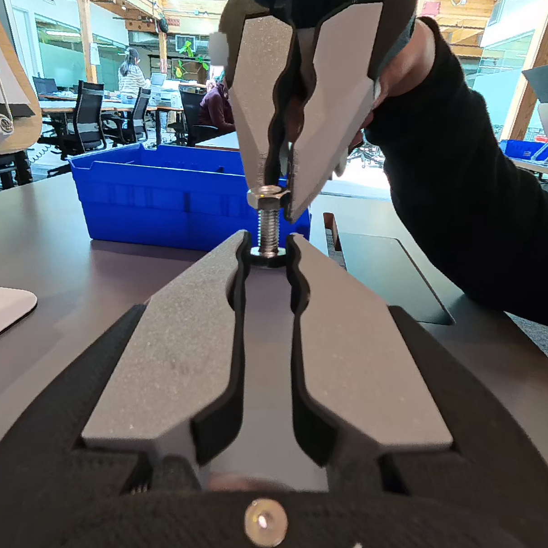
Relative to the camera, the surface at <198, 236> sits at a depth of 45.7 centimetres.
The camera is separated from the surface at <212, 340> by 8.4 centimetres.
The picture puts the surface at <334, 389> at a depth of 7.3 centimetres.
